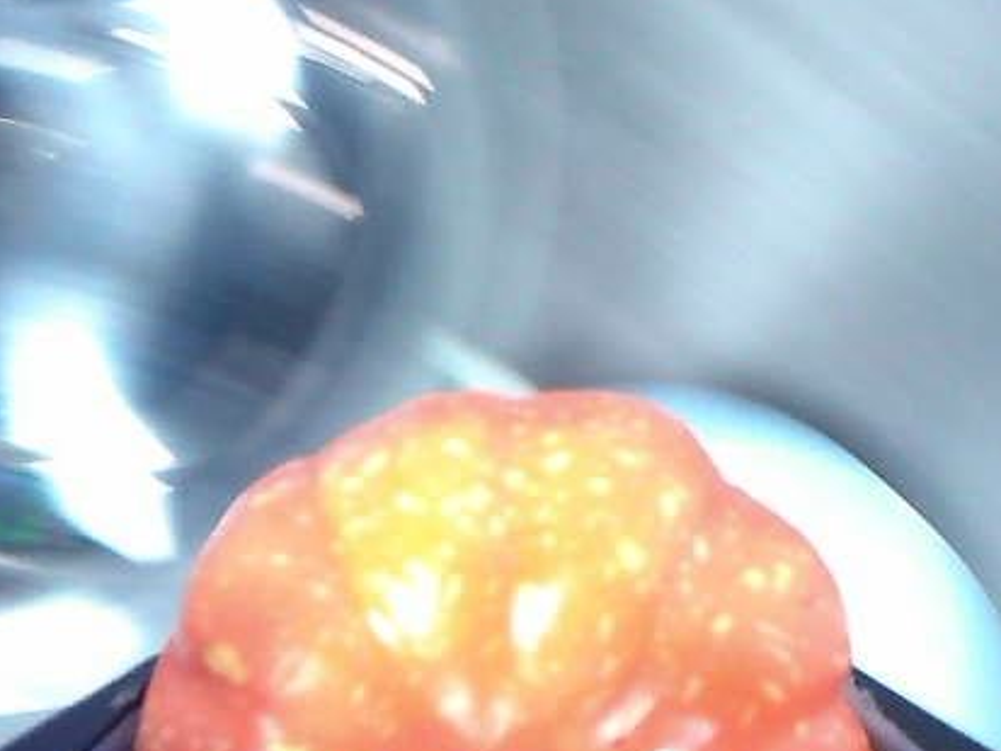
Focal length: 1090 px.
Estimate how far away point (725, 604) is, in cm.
9.7
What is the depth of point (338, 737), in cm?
9.0
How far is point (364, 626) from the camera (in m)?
0.091
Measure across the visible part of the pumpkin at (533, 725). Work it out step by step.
Actual size ~ 6.8 cm
Edge pixels: (139, 725), (859, 725)
Size in the image = 859 - 139 = 720 px
